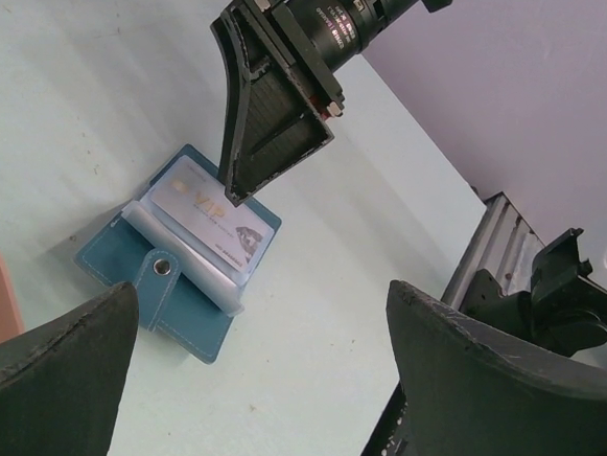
Camera distance of the surface at (71,229)? 27.7 cm or so.
Who's closer to the camera, the surface at (88,245) or the surface at (427,18)? the surface at (88,245)
So how far away from us is the surface at (409,57) in this picture? Maybe 70.3 cm.
Can you see whether the surface at (366,418) or the surface at (60,188) is farther from the camera? The surface at (366,418) lies farther out.
Estimate, in the real 3D scene, the distance from the surface at (88,245) to the surface at (366,418). roughly 24.6 cm
Find the depth of the surface at (10,129). 28.3 cm from the camera.
Between the surface at (409,57) and the surface at (10,129), what's the distance? That's roughly 58.2 cm.
